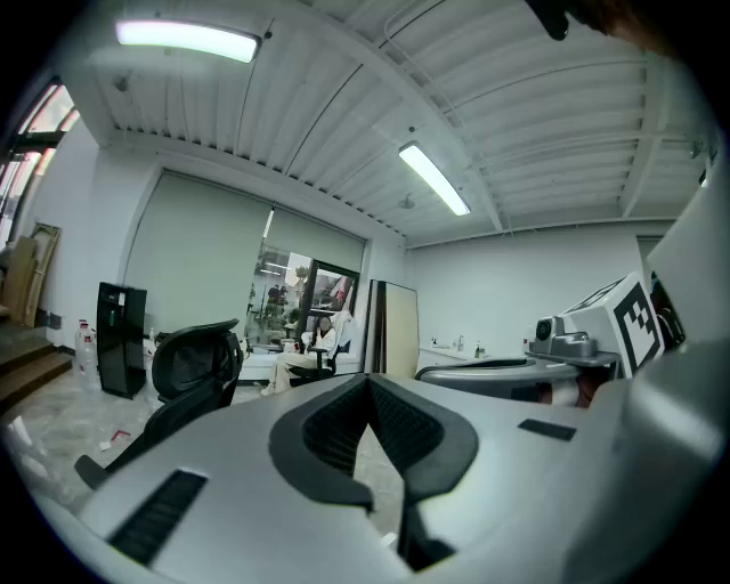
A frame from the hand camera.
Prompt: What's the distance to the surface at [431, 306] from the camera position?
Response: 321.0 cm

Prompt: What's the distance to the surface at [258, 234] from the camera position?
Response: 214.9 cm

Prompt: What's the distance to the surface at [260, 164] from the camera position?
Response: 181.0 cm

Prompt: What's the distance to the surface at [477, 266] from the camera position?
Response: 269.1 cm

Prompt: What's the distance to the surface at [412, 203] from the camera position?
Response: 193.5 cm

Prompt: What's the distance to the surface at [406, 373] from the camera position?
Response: 294.5 cm

